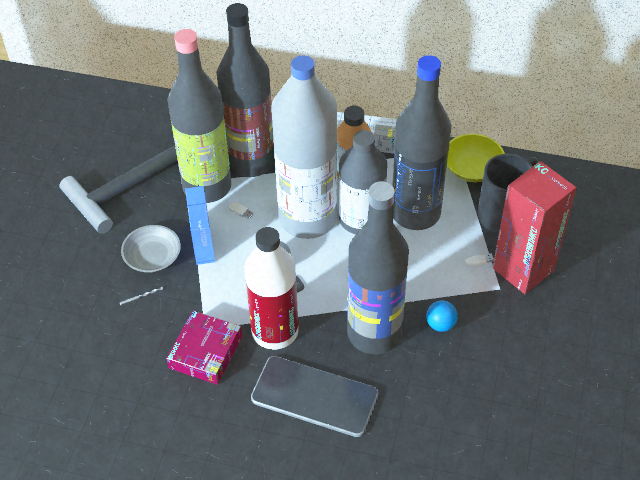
Please report the distance between the lens and the ball @ (442, 316). [cm] -> 149
How far back from the lens is the bottle @ (245, 99) in cm? -> 156
Tell me how far it is between the bowl @ (150, 248) and the box @ (204, 347). [cm] -> 21
Find the depth of the box @ (204, 347). [cm] -> 148
How much distance lies between the bottle @ (245, 99) and the spot at pixel (241, 175), point to point in cm? -> 17
For this image, determine the depth of the bowl @ (150, 248). [cm] -> 161
